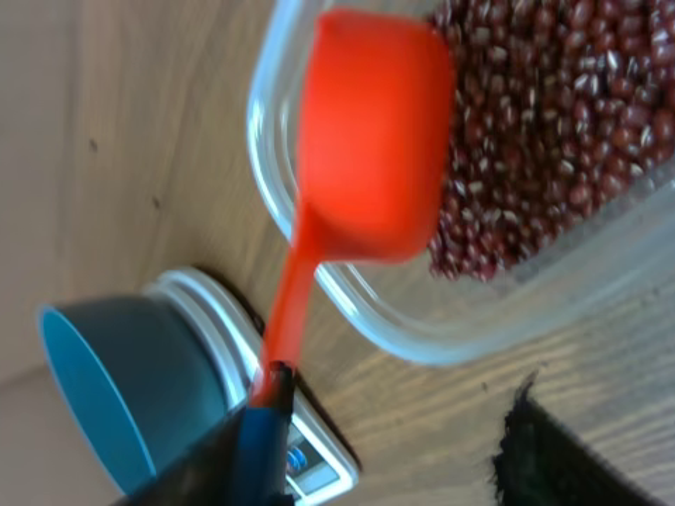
Which way is the bright blue bowl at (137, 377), left or right of the gripper jaws?

Left.

Is the white scale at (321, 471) still farther away than 10 inches along the line the tool tip is pointing? (yes/no)

No.

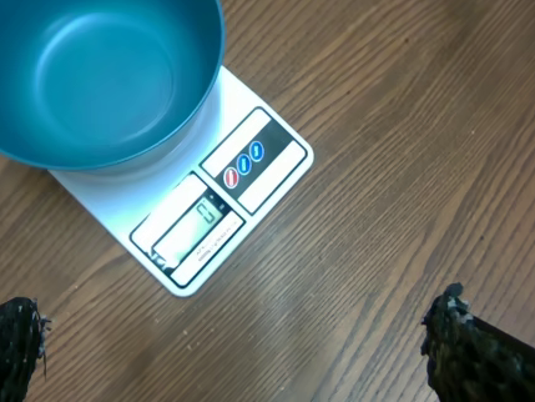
Which way is the white scale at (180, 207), left or right of the gripper jaws?

Left.

Is the white scale still farther away than 3.7 inches along the line the tool tip is pointing? (yes/no)

Yes.

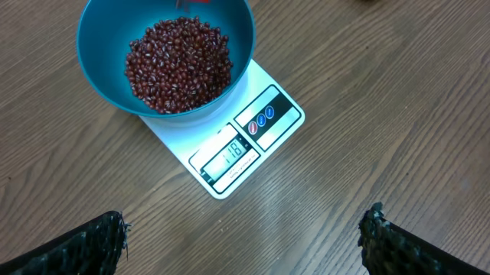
Which way is the blue bowl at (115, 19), left or right of the gripper jaws?

Left.

Is the white scale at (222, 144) still farther away than 4 inches along the line the tool tip is pointing? (yes/no)

Yes.

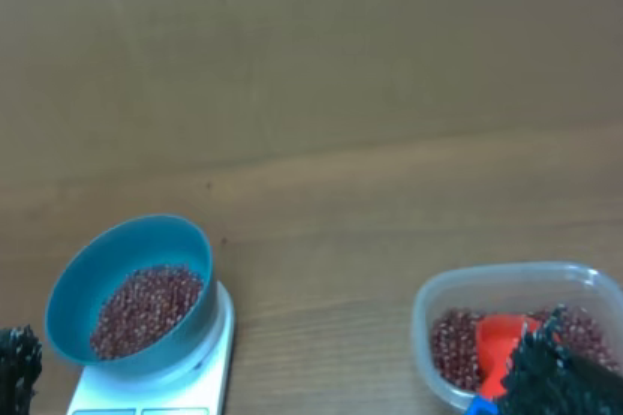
Which way is the orange scoop, left or right of the gripper jaws?

Right.

Is the orange scoop still farther away than 6 inches along the line the tool tip is pointing? (yes/no)

Yes.

